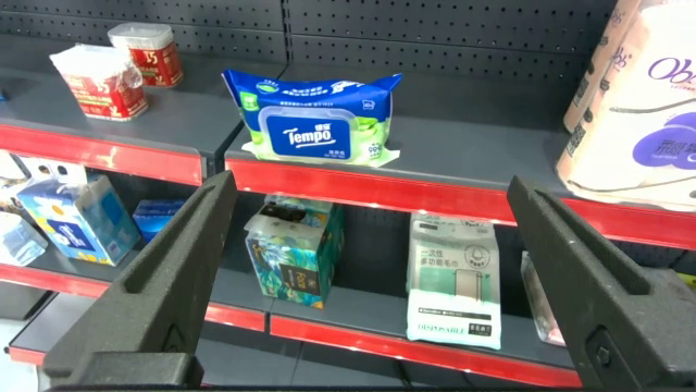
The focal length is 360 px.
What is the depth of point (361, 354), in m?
1.027
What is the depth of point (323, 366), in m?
1.017
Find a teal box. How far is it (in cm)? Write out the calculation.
Pixel: (81, 216)
Edge pixels: (57, 182), (119, 259)
Span in pixels = sqrt((119 - 57)**2 + (259 - 182)**2) = 99 px
True span ~ 19.3 cm
Depth = focal length * true span / span in pixels = 360 * 19.3 / 99 = 70.2 cm
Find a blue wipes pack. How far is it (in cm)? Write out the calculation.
Pixel: (318, 121)
Edge pixels: (243, 116), (389, 120)
Span in pixels = sqrt((389 - 243)**2 + (120 - 116)**2) = 146 px
True span ~ 16.4 cm
Depth = focal length * true span / span in pixels = 360 * 16.4 / 146 = 40.4 cm
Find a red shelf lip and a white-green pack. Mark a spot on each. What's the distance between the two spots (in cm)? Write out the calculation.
Red shelf lip: at (172, 167), depth ~ 45.5 cm
White-green pack: at (452, 279), depth ~ 69.7 cm
Gap across the image ~ 46.6 cm
Depth gap = 69.7 - 45.5 = 24.2 cm
Straight-line distance = sqrt(gap across the image**2 + depth gap**2) = sqrt(46.6**2 + 24.2**2) = 52.5 cm
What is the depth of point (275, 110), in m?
0.387
